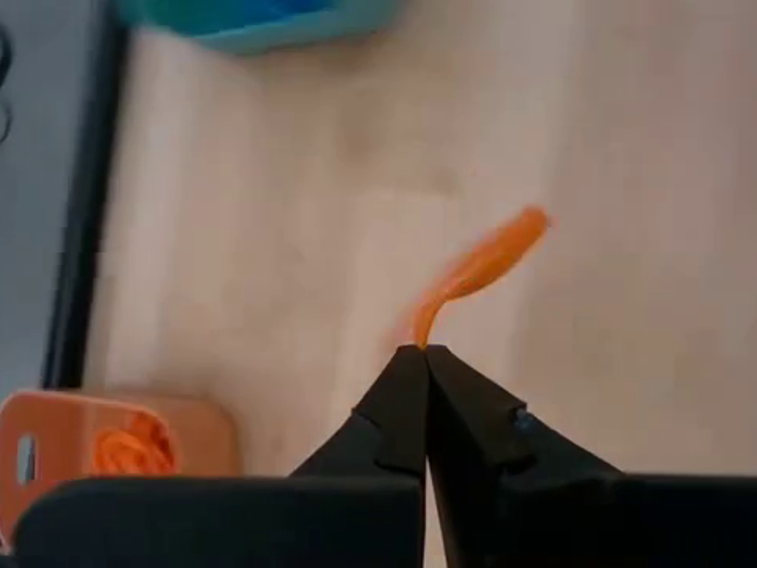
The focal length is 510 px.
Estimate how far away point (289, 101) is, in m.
0.311
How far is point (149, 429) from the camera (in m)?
0.303
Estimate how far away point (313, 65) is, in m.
0.306
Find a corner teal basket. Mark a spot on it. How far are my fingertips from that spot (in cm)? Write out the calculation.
Where the fingertips would meet: at (422, 378), depth ≈ 11.0 cm
Corner teal basket: at (238, 26), depth ≈ 30.0 cm
Ahead = object depth - fingertip depth = 30.0 - 11.0 = 19.0 cm
Right of the fingertips ≈ -9.0 cm
Down from the fingertips ≈ -17.4 cm
Distance = sqrt(ahead^2 + right^2 + down^2) = sqrt(19.0^2 + (-9.0)^2 + (-17.4)^2) = 27.3 cm
